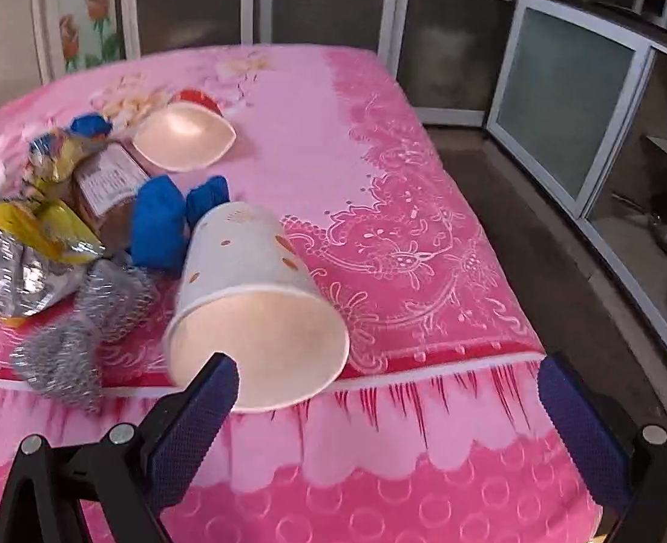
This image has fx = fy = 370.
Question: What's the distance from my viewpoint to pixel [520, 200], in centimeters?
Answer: 119.1 centimeters

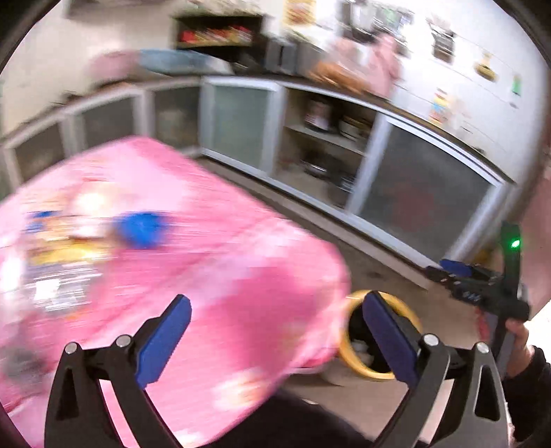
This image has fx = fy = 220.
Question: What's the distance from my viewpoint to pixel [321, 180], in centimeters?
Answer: 135.2 centimeters

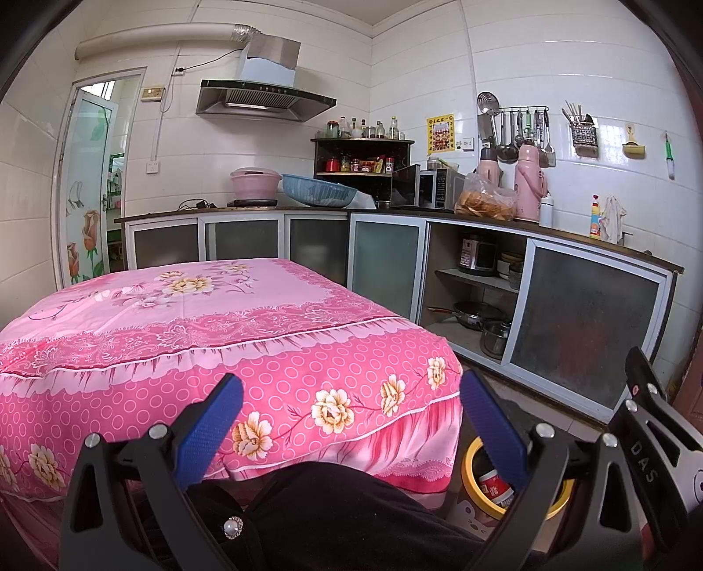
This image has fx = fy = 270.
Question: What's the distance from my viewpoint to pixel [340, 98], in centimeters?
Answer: 195.7 centimeters

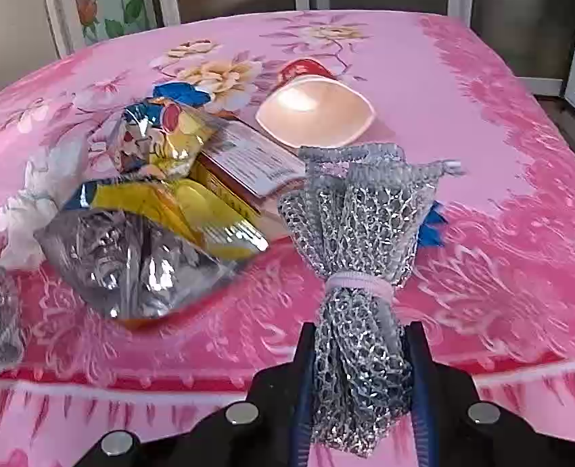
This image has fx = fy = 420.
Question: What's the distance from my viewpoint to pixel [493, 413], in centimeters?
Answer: 7.1 centimeters

